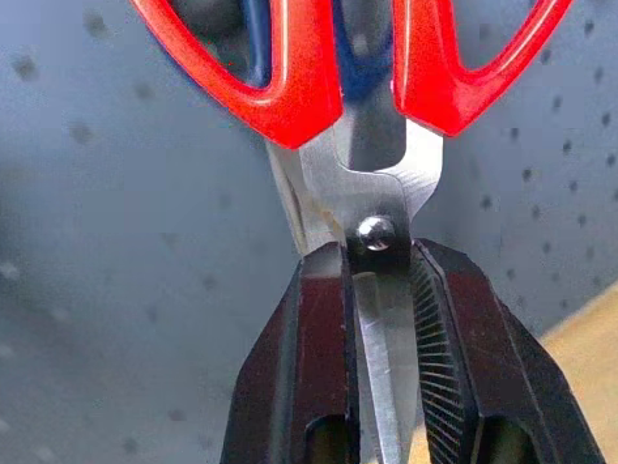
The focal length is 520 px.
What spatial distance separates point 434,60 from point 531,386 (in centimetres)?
5.0

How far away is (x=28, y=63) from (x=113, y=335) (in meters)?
0.094

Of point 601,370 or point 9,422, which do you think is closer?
point 9,422

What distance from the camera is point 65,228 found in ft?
0.564

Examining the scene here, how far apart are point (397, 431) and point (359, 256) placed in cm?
4.1

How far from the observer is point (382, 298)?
0.101 metres

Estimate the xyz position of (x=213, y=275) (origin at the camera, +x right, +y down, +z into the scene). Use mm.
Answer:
(-34, 15, 187)

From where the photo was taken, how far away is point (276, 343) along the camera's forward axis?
7.2 centimetres

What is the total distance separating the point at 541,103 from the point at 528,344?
0.175m

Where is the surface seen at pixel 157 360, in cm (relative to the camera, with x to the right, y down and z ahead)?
(-5.7, 4.8, 19.6)

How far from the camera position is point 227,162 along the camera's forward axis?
0.553 feet

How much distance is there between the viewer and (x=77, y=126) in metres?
0.156

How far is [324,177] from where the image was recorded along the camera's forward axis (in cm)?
9.3

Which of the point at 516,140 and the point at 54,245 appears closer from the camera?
the point at 54,245

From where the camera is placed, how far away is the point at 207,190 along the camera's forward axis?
0.171m

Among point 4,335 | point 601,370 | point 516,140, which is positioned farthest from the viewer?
point 601,370

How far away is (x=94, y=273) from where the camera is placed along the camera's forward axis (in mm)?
177

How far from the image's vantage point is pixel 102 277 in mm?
178

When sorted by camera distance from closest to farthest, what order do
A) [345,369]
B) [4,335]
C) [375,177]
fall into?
[345,369] < [375,177] < [4,335]

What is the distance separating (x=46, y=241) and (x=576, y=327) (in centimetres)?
27.0

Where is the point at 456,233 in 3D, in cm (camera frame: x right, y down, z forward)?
(6.7, 0.1, 23.1)

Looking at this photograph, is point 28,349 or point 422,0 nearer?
point 422,0

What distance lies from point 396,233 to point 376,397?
35mm
